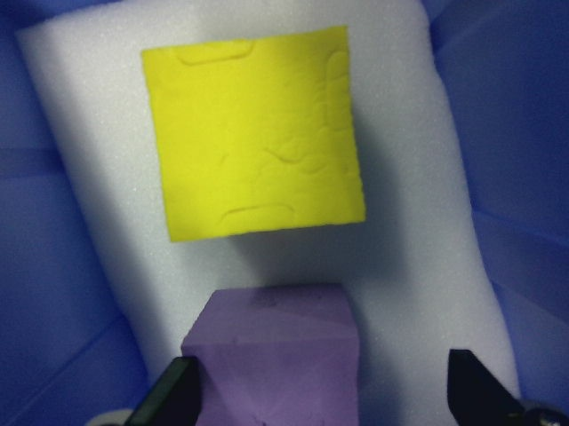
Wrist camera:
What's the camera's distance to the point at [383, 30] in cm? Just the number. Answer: 17.6
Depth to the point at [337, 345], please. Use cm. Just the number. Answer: 13.5
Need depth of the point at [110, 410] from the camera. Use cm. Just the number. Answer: 16.9
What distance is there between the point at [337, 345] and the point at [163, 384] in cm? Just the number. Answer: 5.5
